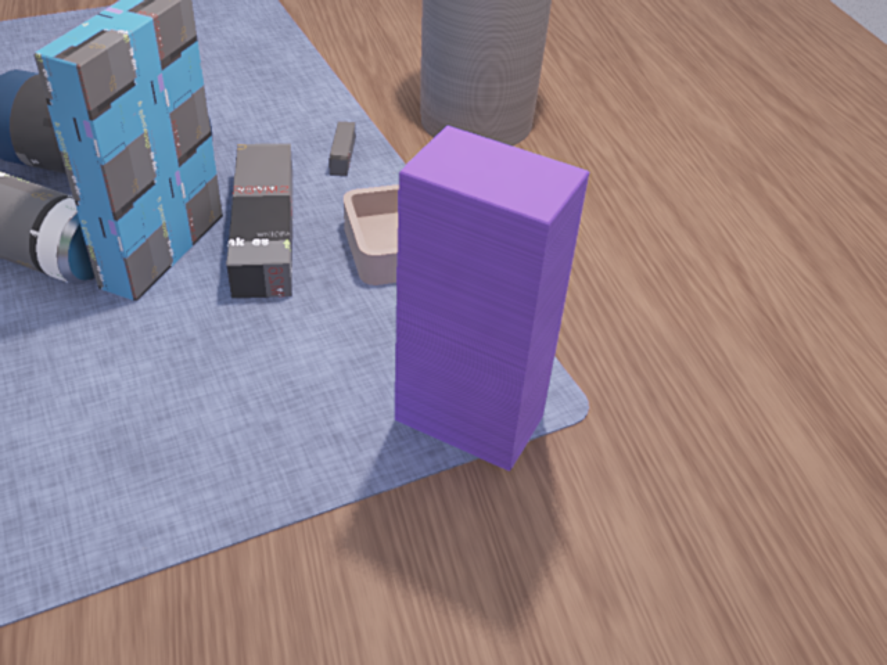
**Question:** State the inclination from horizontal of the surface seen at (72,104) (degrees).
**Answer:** around 90°

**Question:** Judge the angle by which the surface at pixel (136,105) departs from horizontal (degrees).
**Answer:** around 90°

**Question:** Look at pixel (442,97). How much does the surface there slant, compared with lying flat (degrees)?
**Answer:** around 88°

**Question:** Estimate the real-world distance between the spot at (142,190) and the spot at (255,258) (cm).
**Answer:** around 7.9 cm

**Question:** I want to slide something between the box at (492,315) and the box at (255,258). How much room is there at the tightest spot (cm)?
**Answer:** around 11.1 cm

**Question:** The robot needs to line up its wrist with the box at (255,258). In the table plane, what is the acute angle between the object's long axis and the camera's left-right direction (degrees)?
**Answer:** around 84°

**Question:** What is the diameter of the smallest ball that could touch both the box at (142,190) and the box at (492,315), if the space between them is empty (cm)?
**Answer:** around 19.2 cm

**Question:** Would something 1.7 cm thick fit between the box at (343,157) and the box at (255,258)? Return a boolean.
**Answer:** true

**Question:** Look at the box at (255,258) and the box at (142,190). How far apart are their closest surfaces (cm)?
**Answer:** around 1.0 cm

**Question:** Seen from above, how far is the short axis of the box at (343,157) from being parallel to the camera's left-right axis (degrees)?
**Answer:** around 0°

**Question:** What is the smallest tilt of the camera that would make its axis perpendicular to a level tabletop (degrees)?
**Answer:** around 46°

